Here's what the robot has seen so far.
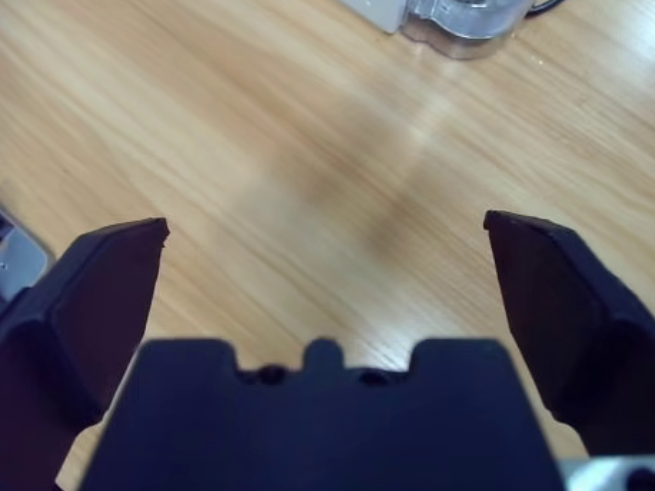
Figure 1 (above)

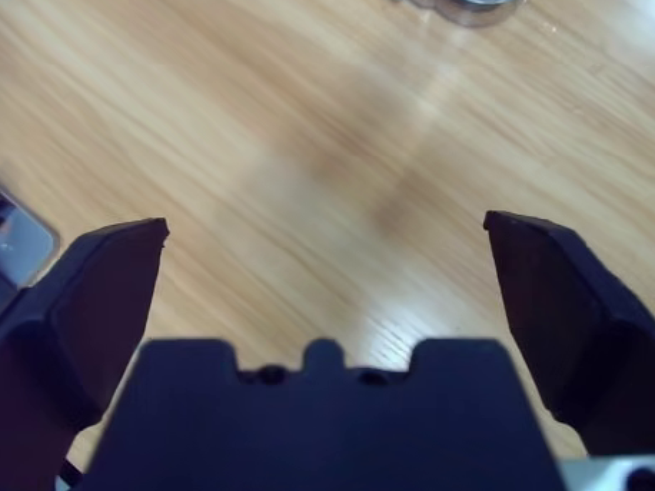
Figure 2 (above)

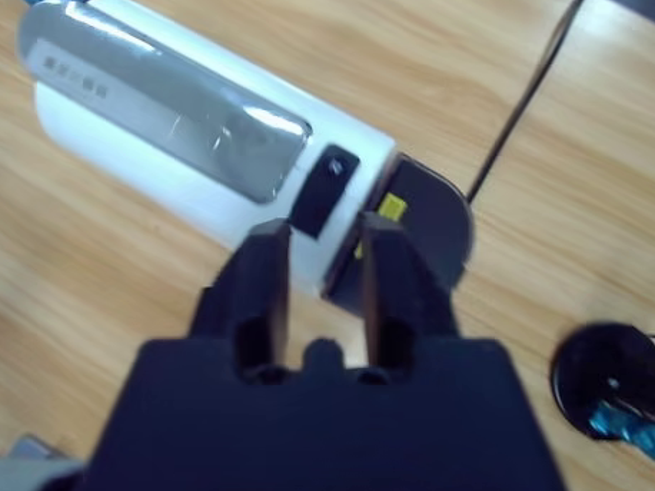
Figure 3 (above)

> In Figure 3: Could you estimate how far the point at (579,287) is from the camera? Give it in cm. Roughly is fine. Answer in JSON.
{"result_cm": 42}
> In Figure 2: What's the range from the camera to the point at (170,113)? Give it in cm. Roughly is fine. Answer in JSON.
{"result_cm": 29}
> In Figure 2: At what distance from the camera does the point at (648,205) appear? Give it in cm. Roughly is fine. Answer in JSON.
{"result_cm": 27}
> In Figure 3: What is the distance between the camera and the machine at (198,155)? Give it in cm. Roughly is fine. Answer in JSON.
{"result_cm": 22}
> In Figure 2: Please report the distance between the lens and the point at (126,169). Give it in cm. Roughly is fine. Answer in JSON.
{"result_cm": 29}
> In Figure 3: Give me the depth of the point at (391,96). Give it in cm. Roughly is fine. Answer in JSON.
{"result_cm": 45}
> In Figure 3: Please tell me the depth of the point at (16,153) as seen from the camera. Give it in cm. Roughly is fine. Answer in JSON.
{"result_cm": 45}
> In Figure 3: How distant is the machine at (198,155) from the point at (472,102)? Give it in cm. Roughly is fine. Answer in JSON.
{"result_cm": 33}
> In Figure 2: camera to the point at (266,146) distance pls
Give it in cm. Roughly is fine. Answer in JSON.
{"result_cm": 29}
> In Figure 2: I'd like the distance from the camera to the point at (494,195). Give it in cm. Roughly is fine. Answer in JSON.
{"result_cm": 28}
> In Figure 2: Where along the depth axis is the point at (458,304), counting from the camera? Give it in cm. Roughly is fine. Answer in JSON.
{"result_cm": 27}
